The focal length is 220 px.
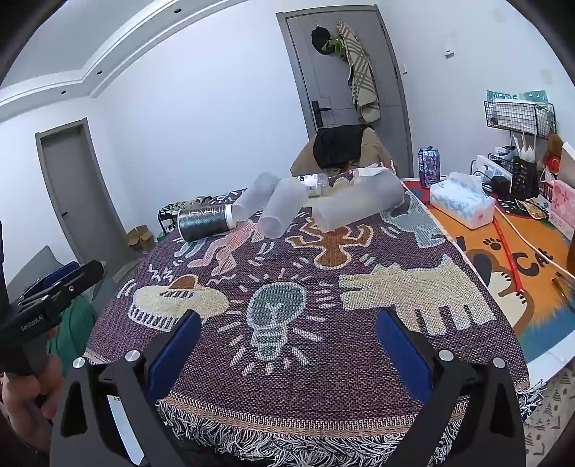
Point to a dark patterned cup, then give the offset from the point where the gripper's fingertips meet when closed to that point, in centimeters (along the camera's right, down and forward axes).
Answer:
(205, 223), offset (-19.8, -9.1, 37.4)

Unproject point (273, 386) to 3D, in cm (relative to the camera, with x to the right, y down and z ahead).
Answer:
(-1.4, 13.9, 18.7)

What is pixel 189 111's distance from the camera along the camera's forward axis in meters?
1.65

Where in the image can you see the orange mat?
[500, 252]

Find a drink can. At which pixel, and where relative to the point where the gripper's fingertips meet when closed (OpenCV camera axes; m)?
(428, 167), offset (0.384, -0.250, 0.355)

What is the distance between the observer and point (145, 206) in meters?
2.26

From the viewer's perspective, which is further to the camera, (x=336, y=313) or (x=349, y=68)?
(x=349, y=68)

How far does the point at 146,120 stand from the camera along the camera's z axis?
1.69m

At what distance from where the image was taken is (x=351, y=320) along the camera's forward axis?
0.778 ft

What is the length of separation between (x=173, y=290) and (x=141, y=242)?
8.499 feet

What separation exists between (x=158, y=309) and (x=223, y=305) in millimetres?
131

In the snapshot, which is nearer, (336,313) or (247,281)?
(336,313)

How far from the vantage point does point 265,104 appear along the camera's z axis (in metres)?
1.59

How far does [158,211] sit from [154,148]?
75.6 cm

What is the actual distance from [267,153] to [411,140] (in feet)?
4.25

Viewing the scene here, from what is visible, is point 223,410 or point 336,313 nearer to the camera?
point 223,410

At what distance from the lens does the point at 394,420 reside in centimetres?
12.6

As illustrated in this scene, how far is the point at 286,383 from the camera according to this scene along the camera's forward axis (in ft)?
0.61

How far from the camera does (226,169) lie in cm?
195.0

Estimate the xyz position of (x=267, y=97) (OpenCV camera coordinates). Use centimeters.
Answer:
(-17.1, -126.0, 155.8)
